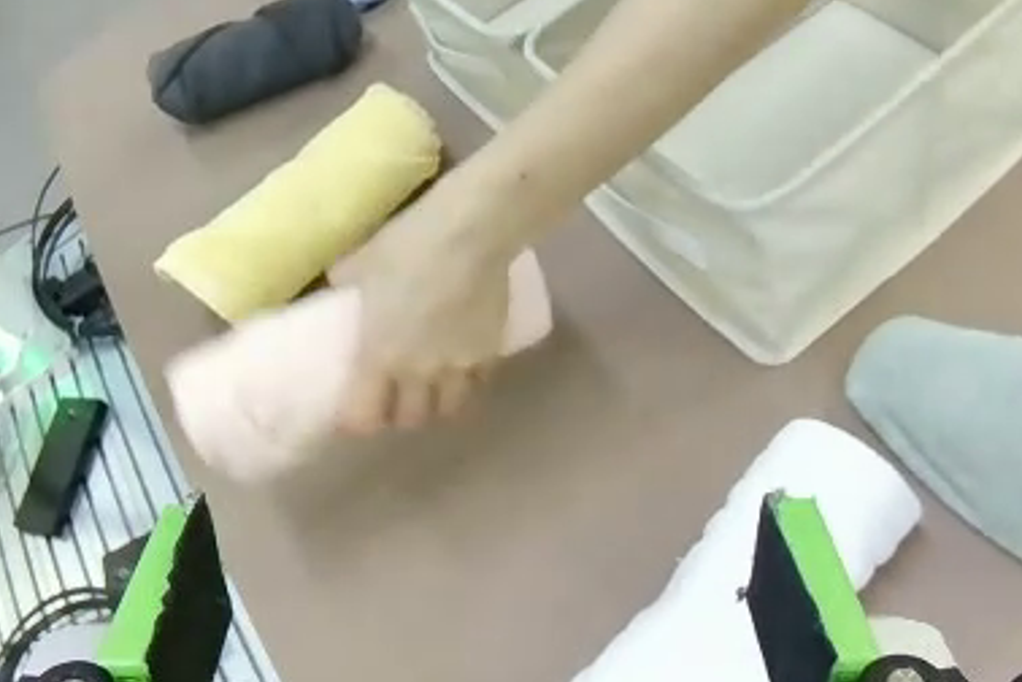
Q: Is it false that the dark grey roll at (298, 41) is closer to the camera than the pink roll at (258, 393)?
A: yes
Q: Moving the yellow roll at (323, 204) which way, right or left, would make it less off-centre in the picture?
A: right
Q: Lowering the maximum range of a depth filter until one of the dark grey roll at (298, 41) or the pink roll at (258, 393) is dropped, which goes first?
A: the dark grey roll
